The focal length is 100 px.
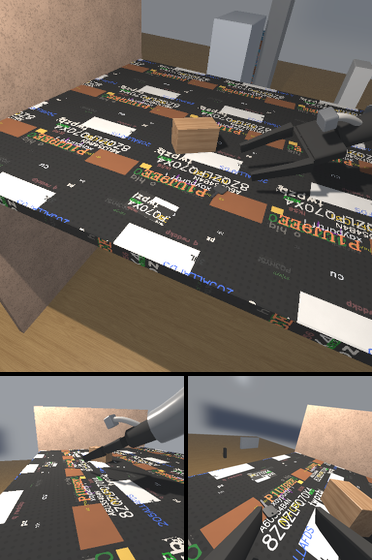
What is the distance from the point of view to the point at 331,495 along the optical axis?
0.228 meters

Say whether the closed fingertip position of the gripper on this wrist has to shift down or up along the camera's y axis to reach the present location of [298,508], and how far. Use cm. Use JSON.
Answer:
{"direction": "down", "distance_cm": 2.7}

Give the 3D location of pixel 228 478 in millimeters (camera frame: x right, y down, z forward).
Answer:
(-137, 27, 266)

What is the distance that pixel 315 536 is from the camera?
16.9 cm

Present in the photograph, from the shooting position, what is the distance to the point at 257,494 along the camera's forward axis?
0.234 metres

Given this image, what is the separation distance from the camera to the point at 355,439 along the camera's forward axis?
54.3 cm

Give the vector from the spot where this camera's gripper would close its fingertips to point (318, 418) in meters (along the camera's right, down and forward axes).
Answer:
(0.228, -0.365, 0.482)

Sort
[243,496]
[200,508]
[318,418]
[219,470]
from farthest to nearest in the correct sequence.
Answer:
[318,418] → [219,470] → [243,496] → [200,508]

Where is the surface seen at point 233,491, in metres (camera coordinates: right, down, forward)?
(-0.104, 0.052, 0.226)

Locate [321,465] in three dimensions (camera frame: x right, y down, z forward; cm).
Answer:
(23.4, -1.4, 56.3)

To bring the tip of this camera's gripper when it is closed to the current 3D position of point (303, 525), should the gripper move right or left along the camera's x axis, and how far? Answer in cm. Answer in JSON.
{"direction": "right", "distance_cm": 3.2}

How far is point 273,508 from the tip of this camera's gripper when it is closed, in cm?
7.5

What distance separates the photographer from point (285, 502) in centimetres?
22.8

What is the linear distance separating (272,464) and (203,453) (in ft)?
8.205

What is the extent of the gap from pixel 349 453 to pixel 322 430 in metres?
0.205

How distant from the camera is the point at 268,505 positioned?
0.204 meters

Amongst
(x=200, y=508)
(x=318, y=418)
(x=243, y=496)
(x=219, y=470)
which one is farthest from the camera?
(x=318, y=418)

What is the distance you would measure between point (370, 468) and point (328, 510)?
49.1 centimetres

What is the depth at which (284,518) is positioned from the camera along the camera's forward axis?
188 mm

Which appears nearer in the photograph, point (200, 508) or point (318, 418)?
point (200, 508)

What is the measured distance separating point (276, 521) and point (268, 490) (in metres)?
0.087

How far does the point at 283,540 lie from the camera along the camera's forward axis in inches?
5.99

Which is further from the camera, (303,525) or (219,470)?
(219,470)

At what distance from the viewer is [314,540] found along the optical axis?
16.2 centimetres

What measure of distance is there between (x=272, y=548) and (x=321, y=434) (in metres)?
0.643

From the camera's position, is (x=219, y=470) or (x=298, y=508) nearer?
(x=298, y=508)

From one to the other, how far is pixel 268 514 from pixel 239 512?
52mm
